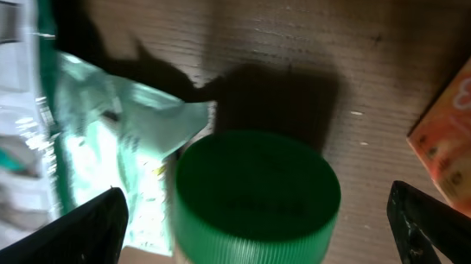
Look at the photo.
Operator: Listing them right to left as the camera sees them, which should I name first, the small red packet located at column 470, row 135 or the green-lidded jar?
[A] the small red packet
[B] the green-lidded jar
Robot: A
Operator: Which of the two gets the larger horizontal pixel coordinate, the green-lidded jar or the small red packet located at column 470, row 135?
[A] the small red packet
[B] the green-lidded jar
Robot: A
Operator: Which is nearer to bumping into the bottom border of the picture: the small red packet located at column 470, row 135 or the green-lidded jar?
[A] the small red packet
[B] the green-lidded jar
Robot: B
